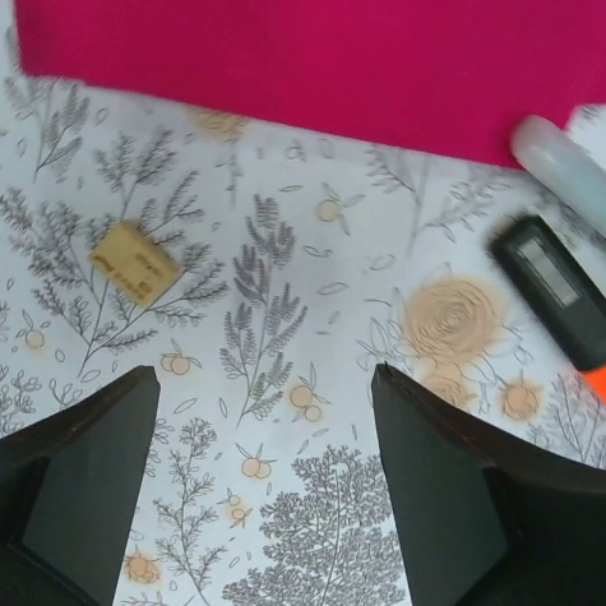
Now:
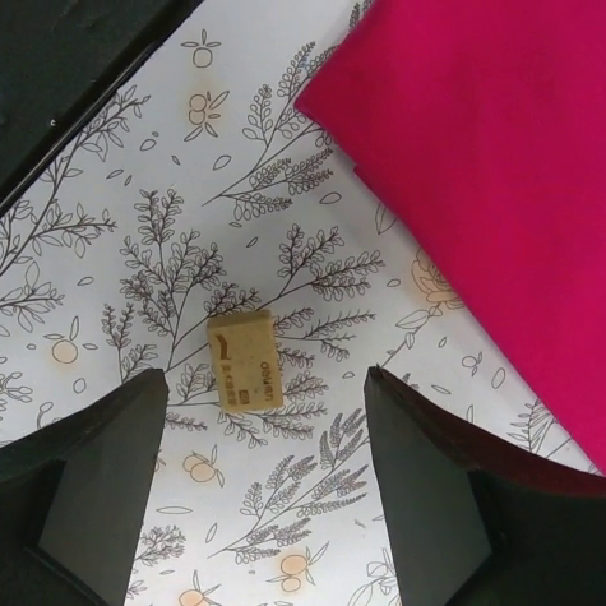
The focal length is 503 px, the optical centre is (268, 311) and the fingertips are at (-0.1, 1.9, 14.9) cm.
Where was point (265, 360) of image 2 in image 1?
[136, 252]
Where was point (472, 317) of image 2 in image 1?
[257, 119]
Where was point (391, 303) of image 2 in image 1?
[199, 153]
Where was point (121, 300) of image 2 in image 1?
[38, 280]
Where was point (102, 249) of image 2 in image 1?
[3, 256]
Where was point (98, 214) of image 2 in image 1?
out of view
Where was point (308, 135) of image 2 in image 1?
[54, 87]
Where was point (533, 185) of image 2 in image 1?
out of view
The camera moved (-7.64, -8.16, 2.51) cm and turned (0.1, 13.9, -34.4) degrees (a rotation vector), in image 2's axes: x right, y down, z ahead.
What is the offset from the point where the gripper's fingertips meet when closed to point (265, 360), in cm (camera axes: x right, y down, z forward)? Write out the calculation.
Same point in image 1: (136, 252)
Lens distortion: small
Corrected for the turn = (136, 252) rotated by (-0.1, -13.9, 34.4) degrees = (66, 140)
Parallax in y = 140 - 360 = -220 px
Pixels from centre = 140 - 311 = -171 px
Depth = (focal length × move down - pixels from centre × move ahead) / parallax = (503 × (-8.16) - (-171) × 2.51) / (-220) = (-4104.48 - (-429.21)) / (-220) = -3675.27 / (-220) = 16.7 cm
Right of the camera = (x - centre x) × depth / focal length = (265 - 268) × 16.7 / 503 = -0.1 cm
Down from the camera = (y - centre y) × depth / focal length = (360 - 311) × 16.7 / 503 = 1.6 cm
Offset = (right, down, depth) - fingertips = (-0.1, 1.6, 16.7) - (-0.1, 1.9, 14.9) = (0.0, -0.3, 1.8) cm
Between the fingers? maybe
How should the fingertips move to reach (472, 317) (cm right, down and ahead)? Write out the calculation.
Same point in image 1: (257, 119)
Lens distortion: small
Corrected for the turn = (257, 119) rotated by (-0.1, -13.9, 34.4) degrees = (253, 111)
Parallax in x = 253 - 472 = -219 px
Pixels from centre = 253 - 268 = -15 px
Depth = (focal length × move right - pixels from centre × move ahead) / parallax = (503 × (-7.64) - (-15) × 2.51) / (-219) = (-3842.92 - (-37.65)) / (-219) = -3805.27 / (-219) = 17.4 cm
Right of the camera = (x - centre x) × depth / focal length = (472 - 268) × 17.4 / 503 = 7.1 cm
Down from the camera = (y - centre y) × depth / focal length = (317 - 311) × 17.4 / 503 = 0.2 cm
Offset = (right, down, depth) - fingertips = (7.1, 0.2, 17.4) - (-0.1, 1.9, 14.9) = (7.2, -1.7, 2.5) cm
Between the fingers? no
